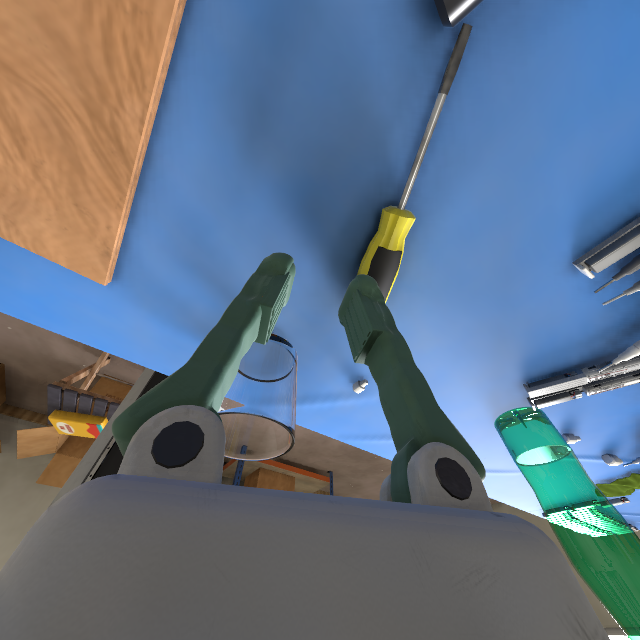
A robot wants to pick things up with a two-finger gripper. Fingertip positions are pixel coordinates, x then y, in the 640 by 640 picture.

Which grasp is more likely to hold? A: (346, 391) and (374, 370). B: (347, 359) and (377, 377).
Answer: A

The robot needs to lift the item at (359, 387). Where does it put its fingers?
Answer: [[351, 376], [368, 387]]

